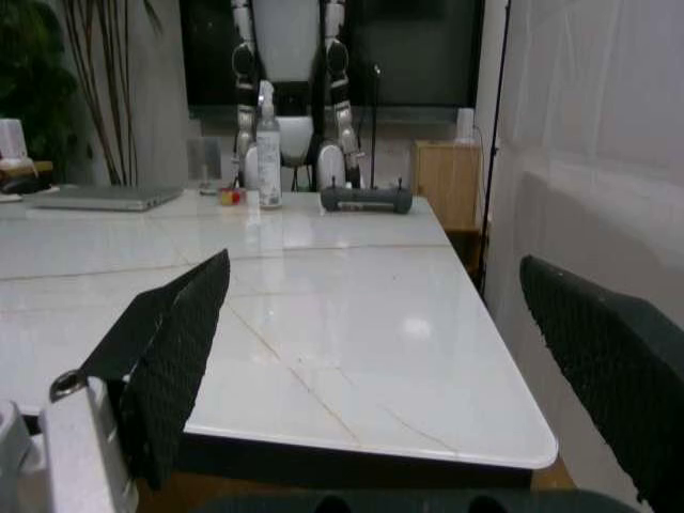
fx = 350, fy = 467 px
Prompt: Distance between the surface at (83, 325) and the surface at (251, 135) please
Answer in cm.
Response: roughly 84.2 cm

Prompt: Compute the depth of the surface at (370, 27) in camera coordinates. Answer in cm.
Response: roughly 219.4 cm

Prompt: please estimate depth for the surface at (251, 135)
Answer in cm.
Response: roughly 114.4 cm

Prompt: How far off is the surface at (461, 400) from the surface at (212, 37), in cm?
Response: roughly 254.4 cm

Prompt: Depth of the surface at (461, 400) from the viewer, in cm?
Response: roughly 28.8 cm

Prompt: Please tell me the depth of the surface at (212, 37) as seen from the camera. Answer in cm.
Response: roughly 232.8 cm

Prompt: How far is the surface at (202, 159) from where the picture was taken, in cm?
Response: roughly 214.2 cm

